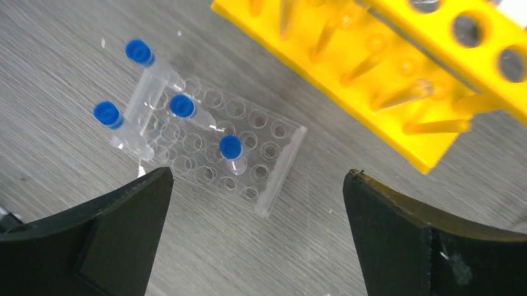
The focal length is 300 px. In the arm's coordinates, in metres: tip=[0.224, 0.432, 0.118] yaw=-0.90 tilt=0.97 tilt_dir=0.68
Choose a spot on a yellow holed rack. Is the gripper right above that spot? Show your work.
Yellow holed rack: pixel (310, 22)
Where the gripper would land: (260, 172)
Error right in the image ~ 0.042 m
Error up in the image ~ 0.124 m
Image right, in the arm's axes = (cos(yaw), sin(yaw)) = (cos(-0.90), sin(-0.90)) = (0.622, -0.783)
Image up, in the arm's axes = (-sin(yaw), cos(yaw)) = (0.783, 0.622)
Move = error right * image right + error up * image up = 0.042 * (0.622, -0.783) + 0.124 * (0.783, 0.622) = (0.123, 0.044) m
New position = tip + move = (0.224, 0.432) + (0.123, 0.044) = (0.347, 0.476) m
Length of the move = sqrt(0.123**2 + 0.044**2) = 0.131 m
Lined up (within 0.02 m)? 0.131 >= 0.02, so no
